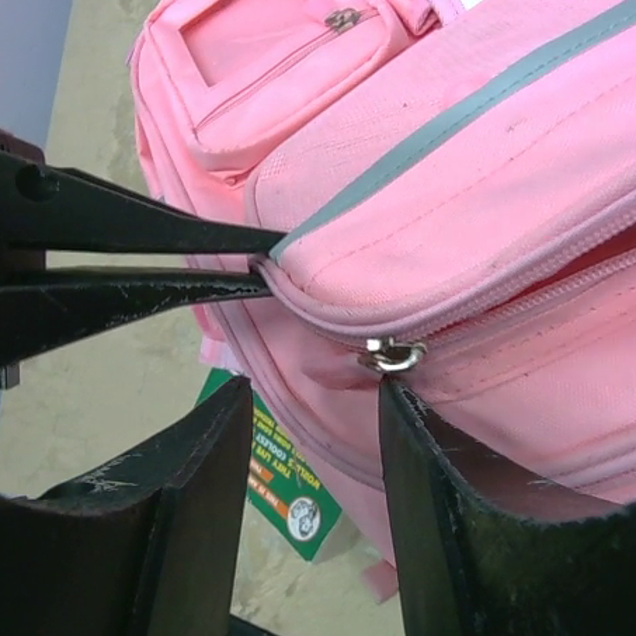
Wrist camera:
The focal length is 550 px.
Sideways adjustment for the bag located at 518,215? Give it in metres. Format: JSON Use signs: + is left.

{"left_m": -0.052}

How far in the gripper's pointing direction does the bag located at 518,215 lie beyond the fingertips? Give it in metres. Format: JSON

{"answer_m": 0.029}

